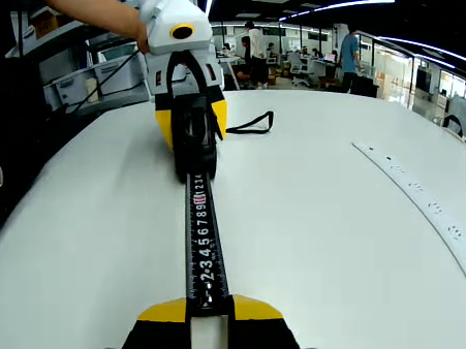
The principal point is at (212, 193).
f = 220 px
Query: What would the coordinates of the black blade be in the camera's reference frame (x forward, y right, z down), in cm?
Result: (12.3, -0.4, 5.9)
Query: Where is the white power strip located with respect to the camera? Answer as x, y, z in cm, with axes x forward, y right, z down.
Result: (24.7, 26.4, -4.9)
